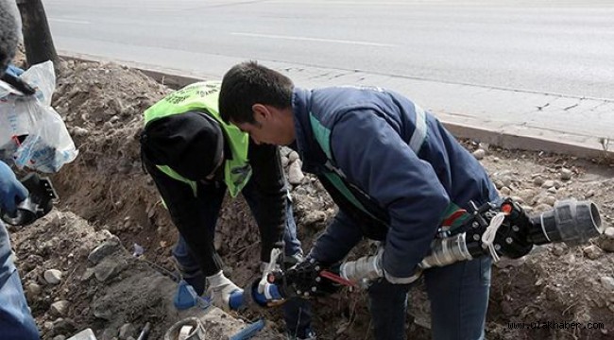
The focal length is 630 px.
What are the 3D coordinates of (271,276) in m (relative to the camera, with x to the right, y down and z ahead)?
(-0.15, 0.46, 2.75)

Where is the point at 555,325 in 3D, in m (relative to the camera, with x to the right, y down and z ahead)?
(1.21, 0.76, 3.07)

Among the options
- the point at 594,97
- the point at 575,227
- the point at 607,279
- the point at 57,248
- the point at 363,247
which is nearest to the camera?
the point at 575,227

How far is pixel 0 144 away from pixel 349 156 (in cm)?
227

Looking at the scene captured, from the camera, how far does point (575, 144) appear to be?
404 centimetres

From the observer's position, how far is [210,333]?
334 cm

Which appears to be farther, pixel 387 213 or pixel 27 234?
pixel 27 234

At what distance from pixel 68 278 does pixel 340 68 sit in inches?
188

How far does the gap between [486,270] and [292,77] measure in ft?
18.2

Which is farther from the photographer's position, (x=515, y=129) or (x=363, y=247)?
(x=515, y=129)

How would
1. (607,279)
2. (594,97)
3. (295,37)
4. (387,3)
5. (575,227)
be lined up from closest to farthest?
1. (575,227)
2. (607,279)
3. (594,97)
4. (295,37)
5. (387,3)

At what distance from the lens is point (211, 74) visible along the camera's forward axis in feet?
26.1

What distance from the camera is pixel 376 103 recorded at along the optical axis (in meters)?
2.05

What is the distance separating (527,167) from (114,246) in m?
2.72

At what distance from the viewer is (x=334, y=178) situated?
2355 mm

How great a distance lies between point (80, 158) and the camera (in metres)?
5.27

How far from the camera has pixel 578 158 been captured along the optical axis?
13.0 ft

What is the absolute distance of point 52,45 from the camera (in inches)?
270

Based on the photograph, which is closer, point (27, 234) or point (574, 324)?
point (574, 324)

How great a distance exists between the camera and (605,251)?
312cm

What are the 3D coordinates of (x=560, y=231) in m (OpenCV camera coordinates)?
(0.83, 0.20, 2.06)

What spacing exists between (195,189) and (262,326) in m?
0.82

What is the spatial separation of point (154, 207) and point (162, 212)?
93 mm
